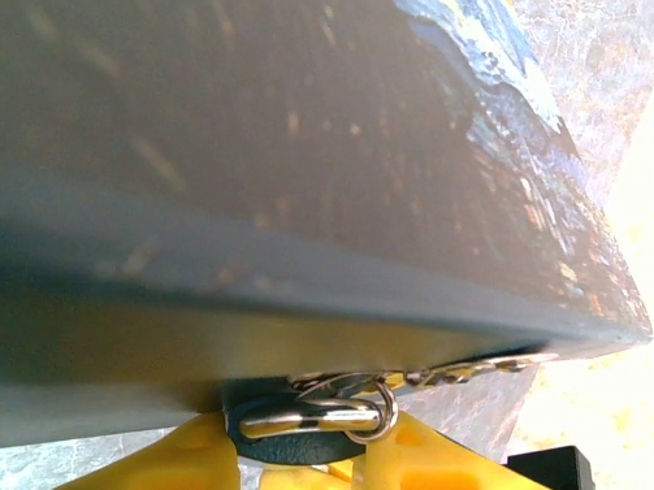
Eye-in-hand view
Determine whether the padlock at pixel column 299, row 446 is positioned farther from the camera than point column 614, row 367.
no
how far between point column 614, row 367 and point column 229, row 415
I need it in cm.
65.3 centimeters
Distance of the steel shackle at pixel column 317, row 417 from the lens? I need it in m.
0.072 meters
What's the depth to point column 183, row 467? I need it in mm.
71 millimeters
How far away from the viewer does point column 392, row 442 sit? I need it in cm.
8.0 centimeters
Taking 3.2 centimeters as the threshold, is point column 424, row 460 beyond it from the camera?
yes
